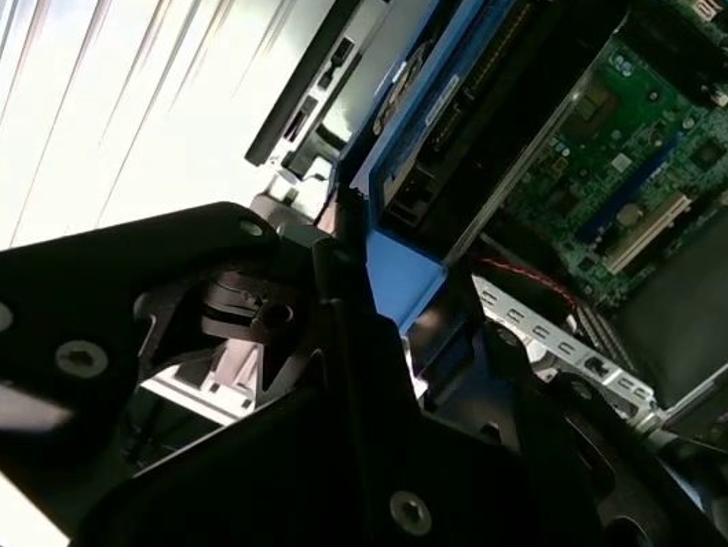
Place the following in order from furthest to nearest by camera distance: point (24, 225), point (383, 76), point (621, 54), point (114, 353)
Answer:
point (24, 225) > point (621, 54) > point (383, 76) > point (114, 353)

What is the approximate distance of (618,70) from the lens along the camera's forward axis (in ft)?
1.364

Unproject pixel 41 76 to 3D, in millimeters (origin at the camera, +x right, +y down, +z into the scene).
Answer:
(-263, -161, 442)

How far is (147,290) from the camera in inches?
3.27

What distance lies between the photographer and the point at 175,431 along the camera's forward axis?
4.819 feet

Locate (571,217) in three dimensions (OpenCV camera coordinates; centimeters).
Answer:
(17.9, -4.9, 47.2)

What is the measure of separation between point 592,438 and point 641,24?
0.393 metres

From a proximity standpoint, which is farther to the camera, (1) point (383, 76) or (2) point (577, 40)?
(1) point (383, 76)

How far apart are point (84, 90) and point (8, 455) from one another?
0.462m

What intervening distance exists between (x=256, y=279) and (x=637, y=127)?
0.425 m

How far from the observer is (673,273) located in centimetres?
47.3

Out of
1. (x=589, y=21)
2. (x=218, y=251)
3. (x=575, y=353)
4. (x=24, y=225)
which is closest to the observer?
(x=218, y=251)

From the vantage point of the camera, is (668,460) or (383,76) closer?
(383,76)

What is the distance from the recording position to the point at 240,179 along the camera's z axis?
48.1cm

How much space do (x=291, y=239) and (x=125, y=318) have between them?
5.0cm

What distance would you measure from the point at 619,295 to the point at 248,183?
1.166 ft

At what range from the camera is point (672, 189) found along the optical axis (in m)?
0.458

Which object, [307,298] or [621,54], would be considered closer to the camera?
[307,298]

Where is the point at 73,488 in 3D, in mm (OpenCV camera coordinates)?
(-34, 25, 62)

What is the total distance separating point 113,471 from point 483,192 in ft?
0.349

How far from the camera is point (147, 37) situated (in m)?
0.427

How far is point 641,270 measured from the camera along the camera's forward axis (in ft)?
1.620

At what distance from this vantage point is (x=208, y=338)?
0.342 ft
